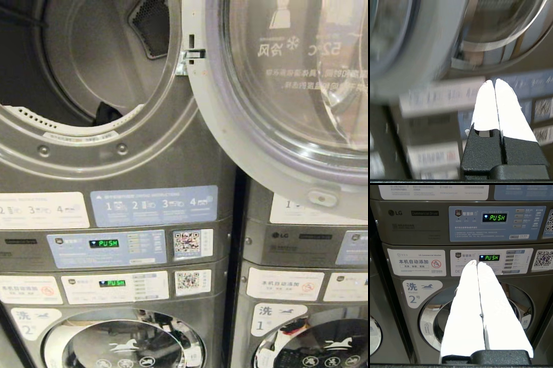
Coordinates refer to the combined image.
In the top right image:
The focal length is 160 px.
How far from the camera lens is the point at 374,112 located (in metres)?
0.598

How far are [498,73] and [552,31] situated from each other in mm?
225

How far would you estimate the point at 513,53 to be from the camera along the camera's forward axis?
0.521 meters

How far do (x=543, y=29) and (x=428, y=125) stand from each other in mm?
505

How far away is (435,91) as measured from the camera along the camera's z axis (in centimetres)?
55.2

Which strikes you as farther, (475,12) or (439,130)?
(439,130)

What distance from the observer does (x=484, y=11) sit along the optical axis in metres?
0.477

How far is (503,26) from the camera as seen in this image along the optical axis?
0.493 metres

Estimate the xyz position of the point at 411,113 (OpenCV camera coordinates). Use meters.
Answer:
(-0.167, 0.074, 0.581)

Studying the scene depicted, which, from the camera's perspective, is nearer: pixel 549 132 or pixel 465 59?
pixel 465 59

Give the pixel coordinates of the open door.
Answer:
(393, 63)

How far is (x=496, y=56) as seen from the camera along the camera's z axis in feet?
1.702

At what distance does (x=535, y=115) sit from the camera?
620mm

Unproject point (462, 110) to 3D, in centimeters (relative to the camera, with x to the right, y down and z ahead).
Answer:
(0.6, 6.5, 58.0)

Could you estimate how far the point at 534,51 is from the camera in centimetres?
52.7

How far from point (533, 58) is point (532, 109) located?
19.7 cm

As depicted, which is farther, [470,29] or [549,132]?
[549,132]

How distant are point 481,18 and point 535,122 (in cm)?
44.2
